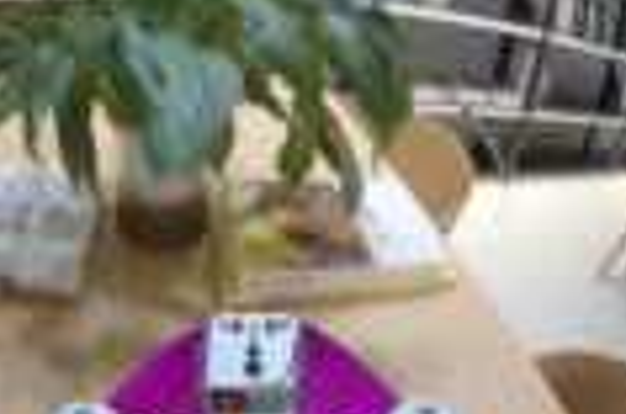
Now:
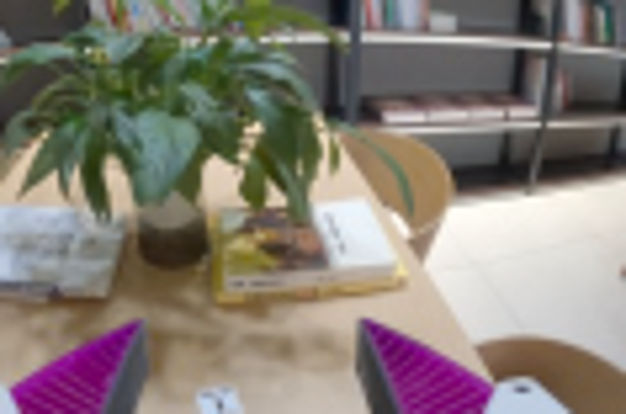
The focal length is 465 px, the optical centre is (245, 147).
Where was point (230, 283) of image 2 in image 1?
[247, 282]
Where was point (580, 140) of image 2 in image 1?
[558, 134]
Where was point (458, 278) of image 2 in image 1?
hidden
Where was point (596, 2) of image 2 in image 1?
out of view
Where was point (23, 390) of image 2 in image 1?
on the gripper
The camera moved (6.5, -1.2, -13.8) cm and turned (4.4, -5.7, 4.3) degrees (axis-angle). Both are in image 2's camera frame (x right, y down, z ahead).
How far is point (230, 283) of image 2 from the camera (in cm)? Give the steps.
Match in image 1: (247, 282)
Lens distortion: small
With the camera's turn undone = (247, 282) rotated by (-4.4, 5.7, -4.3) degrees = (306, 320)
Shift in x = 306 − 230 = 76 px
Pixels from centre = 306 − 245 = 61 px
Depth = (focal length × move right − pixels from centre × move ahead) / shift = (465 × 6.5 − 61 × (-13.8)) / 76 = (3022.5 − (-841.8)) / 76 = 3864.3 / 76 = 50.8 cm
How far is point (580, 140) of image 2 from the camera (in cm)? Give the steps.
Match in image 1: (558, 134)
Lens distortion: too large to triangulate
Estimated depth ≈ 240.2 cm
